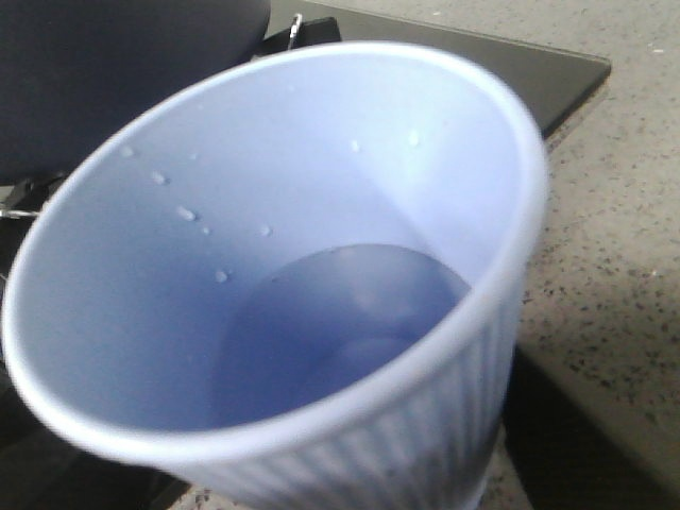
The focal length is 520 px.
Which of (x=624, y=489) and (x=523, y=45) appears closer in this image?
(x=624, y=489)

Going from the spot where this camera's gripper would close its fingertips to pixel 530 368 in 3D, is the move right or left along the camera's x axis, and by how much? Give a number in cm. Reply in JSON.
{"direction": "right", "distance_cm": 3.5}

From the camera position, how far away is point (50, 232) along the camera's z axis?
0.080m

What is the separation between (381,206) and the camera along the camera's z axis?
0.373 feet

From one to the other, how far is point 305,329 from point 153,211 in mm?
51

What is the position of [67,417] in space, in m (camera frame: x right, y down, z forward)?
(-0.032, 0.020, 0.061)

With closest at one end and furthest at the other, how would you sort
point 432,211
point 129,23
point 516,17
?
point 432,211
point 129,23
point 516,17

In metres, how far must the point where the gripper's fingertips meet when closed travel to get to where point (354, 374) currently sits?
0.014

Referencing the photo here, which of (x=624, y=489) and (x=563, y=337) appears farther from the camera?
(x=563, y=337)

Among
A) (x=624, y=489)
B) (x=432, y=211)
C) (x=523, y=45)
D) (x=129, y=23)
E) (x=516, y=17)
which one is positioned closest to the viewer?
(x=624, y=489)

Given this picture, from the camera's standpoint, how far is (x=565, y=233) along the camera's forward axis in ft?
0.633

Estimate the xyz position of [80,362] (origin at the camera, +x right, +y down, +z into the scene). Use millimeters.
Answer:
(-37, 17, 74)

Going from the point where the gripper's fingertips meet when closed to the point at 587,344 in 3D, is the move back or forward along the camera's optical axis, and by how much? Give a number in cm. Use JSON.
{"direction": "forward", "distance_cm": 4.5}

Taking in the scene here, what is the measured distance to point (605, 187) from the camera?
203 mm

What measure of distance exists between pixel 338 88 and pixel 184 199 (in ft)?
0.118

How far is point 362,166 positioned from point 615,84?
0.190m

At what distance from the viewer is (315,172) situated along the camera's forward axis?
0.359 feet

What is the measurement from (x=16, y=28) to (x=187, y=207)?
9.1 cm

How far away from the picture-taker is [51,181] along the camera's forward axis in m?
0.188

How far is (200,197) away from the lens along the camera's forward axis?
0.102m

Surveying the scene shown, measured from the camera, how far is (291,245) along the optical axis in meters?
0.120

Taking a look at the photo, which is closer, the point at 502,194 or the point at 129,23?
the point at 502,194

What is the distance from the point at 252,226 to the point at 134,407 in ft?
0.144

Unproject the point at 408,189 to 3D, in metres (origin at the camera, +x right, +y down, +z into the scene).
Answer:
(0.013, -0.011, 0.107)

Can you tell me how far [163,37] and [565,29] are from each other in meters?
0.218

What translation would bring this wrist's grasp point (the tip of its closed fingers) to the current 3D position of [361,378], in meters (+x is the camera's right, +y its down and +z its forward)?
(0.004, 0.001, 0.008)

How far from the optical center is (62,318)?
0.076 metres
